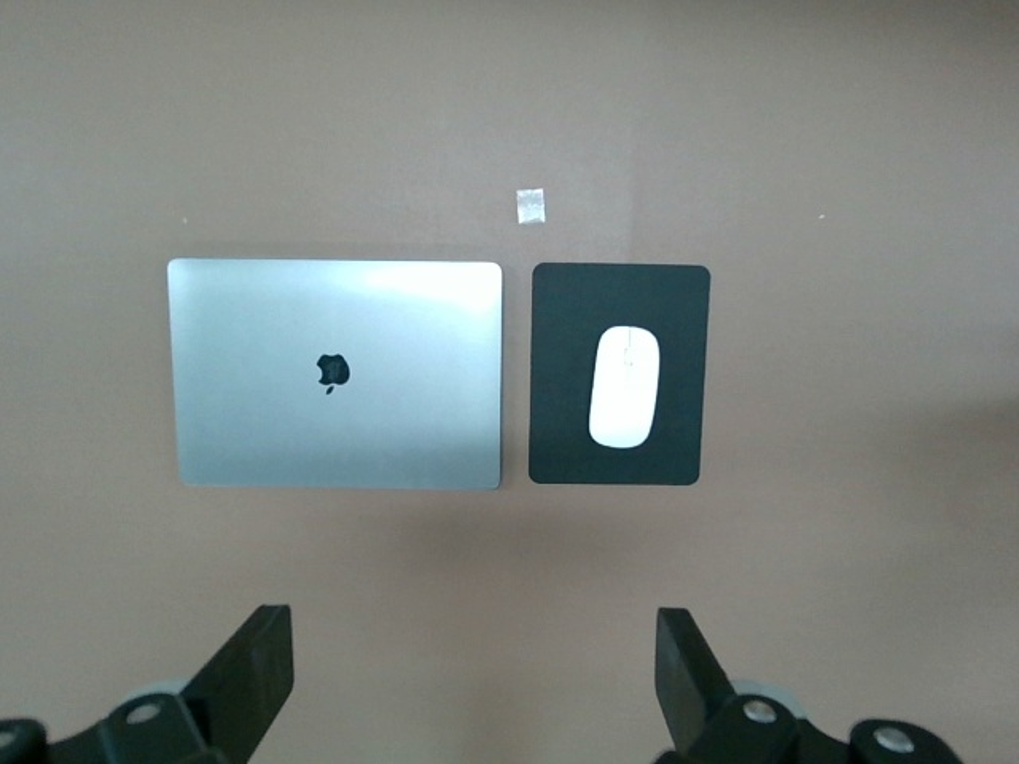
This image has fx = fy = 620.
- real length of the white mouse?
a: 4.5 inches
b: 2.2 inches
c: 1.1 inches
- a
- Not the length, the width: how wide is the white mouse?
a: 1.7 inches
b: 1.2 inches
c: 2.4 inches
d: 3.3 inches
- c
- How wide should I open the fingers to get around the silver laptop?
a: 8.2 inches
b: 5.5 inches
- a
